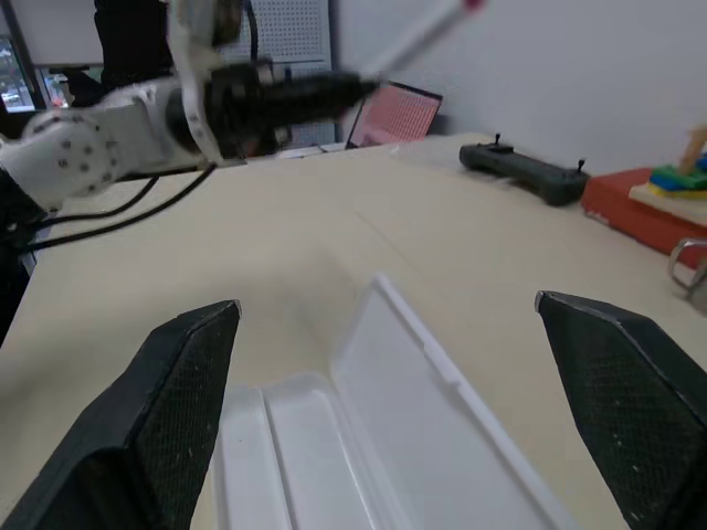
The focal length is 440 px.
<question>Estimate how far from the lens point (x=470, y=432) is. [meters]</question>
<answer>0.198 meters</answer>
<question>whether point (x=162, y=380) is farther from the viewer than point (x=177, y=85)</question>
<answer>no</answer>
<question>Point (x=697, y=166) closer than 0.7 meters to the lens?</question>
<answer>yes</answer>
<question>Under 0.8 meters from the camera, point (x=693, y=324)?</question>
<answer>yes</answer>
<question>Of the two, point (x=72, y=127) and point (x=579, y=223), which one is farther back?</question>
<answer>point (x=579, y=223)</answer>
